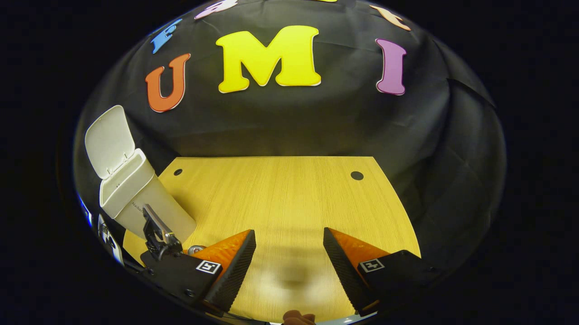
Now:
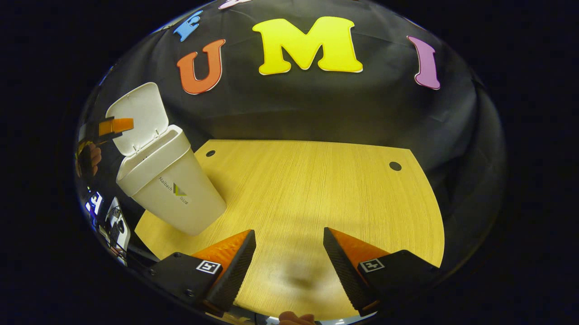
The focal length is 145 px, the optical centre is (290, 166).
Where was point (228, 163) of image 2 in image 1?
[194, 182]
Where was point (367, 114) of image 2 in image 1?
[326, 126]
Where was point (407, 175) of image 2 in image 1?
[369, 183]
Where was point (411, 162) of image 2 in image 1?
[374, 170]
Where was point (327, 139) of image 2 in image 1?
[288, 152]
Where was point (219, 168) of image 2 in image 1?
[186, 187]
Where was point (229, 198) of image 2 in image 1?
[198, 217]
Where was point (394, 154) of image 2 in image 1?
[356, 163]
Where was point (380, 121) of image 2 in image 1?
[340, 132]
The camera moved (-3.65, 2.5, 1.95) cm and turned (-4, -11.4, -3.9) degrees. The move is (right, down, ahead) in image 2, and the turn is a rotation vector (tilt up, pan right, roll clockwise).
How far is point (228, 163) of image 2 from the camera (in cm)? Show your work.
Same point in image 1: (194, 182)
Lens distortion: too large to triangulate
Depth: about 57.0 cm
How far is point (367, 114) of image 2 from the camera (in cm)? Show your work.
Same point in image 1: (326, 126)
Lens distortion: too large to triangulate
Depth: about 46.9 cm
